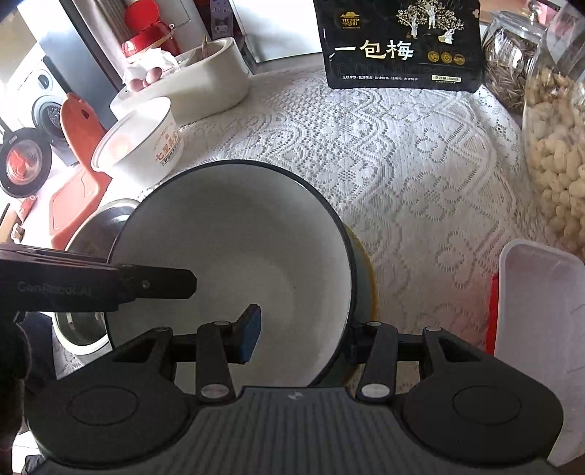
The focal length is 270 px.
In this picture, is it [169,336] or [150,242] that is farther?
[150,242]

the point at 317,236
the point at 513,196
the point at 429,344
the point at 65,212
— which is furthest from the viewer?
the point at 65,212

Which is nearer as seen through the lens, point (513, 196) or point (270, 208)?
point (270, 208)

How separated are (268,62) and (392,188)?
1543 millimetres

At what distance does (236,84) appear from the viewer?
371mm

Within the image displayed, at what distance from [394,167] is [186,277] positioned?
232 mm

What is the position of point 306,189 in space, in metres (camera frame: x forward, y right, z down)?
(0.128, 0.005, -0.027)

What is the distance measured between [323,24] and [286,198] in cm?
32.3

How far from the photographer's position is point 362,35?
0.286 meters

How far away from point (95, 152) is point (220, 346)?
410 millimetres

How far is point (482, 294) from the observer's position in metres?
0.187

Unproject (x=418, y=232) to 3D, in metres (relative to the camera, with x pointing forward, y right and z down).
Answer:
(0.229, 0.111, -0.013)

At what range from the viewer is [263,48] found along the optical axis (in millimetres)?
1287

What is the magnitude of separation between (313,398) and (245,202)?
0.395 ft

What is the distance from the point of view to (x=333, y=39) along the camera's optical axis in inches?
11.84

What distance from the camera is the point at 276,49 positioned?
1290mm

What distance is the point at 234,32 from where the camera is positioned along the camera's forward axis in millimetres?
1305

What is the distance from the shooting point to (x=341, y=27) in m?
0.284

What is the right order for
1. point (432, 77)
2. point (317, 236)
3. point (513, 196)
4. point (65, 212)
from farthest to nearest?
point (65, 212)
point (432, 77)
point (513, 196)
point (317, 236)

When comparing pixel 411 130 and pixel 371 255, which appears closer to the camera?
pixel 371 255

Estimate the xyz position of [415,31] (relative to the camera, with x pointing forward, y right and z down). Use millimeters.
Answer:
(260, 165, -296)

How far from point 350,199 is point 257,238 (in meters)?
0.131

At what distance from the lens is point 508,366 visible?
0.053 m
